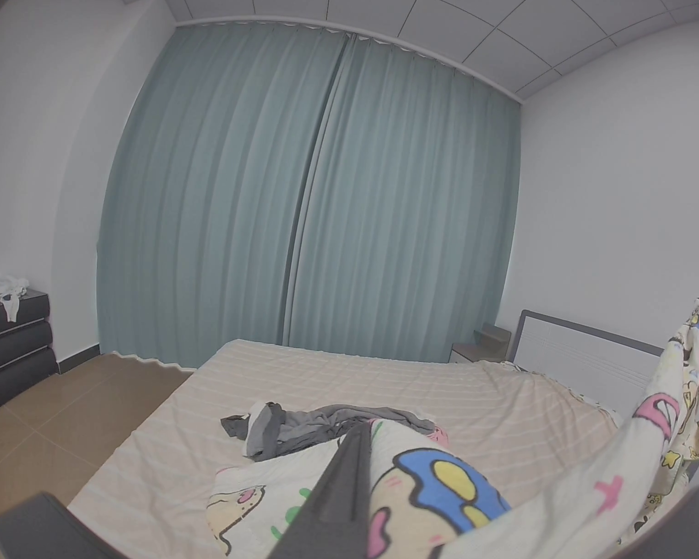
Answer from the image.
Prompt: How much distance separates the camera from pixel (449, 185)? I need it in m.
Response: 1.64

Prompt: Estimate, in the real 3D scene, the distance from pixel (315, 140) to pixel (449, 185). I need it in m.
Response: 1.01

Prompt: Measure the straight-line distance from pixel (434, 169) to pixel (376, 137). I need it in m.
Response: 0.49

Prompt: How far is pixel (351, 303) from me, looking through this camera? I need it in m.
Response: 1.62

